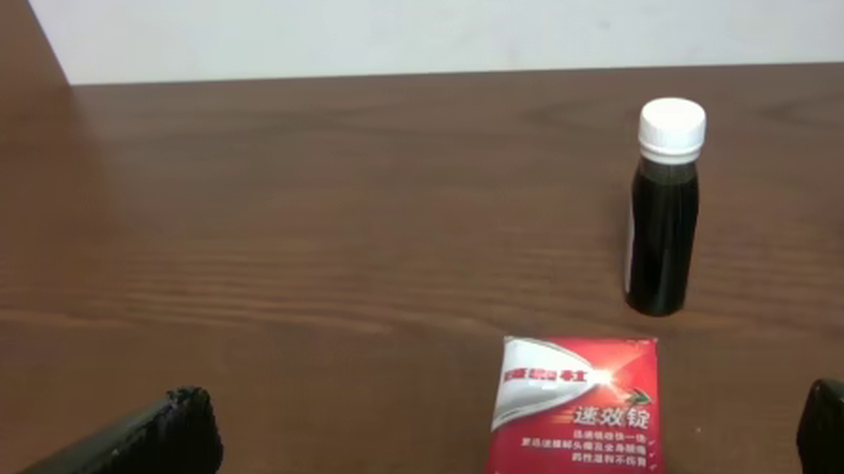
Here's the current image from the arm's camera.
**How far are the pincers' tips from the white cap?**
8.1 inches

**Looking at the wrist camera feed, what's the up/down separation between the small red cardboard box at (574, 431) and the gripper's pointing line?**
Down 3.6 inches

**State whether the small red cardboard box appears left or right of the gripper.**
Right

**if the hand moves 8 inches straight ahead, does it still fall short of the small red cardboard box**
Nope

